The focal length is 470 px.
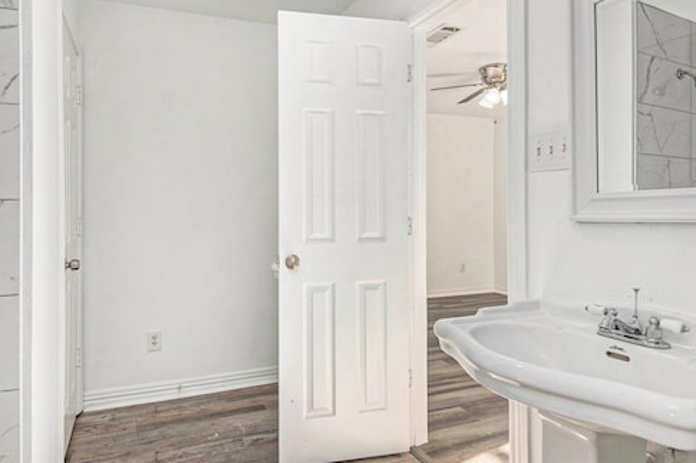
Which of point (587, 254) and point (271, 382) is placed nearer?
point (587, 254)

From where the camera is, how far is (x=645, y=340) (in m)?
1.24

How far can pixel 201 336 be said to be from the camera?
9.94ft

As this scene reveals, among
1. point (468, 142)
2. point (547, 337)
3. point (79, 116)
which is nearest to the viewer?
point (547, 337)

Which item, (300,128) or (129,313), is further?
(129,313)

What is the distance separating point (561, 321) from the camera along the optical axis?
147cm

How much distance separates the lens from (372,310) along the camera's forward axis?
7.52 ft

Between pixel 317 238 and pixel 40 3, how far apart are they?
1.40 m

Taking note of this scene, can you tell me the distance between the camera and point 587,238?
58.1 inches

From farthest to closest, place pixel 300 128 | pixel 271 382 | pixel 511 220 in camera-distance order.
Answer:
pixel 271 382, pixel 300 128, pixel 511 220

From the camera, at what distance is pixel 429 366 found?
360 centimetres

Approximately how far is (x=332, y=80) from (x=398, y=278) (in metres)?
1.00

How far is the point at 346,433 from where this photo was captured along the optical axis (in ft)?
7.42

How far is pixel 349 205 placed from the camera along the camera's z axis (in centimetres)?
224

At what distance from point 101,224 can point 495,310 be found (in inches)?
90.8

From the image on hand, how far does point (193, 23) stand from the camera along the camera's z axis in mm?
2895

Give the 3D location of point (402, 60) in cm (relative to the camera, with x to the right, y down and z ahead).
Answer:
(26, -84, 229)

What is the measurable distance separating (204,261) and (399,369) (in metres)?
1.44

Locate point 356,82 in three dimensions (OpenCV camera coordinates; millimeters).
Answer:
(37, -711, 2216)

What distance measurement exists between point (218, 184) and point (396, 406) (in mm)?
1722

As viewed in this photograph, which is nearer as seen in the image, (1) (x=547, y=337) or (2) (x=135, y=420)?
(1) (x=547, y=337)

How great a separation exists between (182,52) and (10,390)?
221 cm

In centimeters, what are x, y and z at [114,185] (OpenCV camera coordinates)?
(-142, -28, 276)
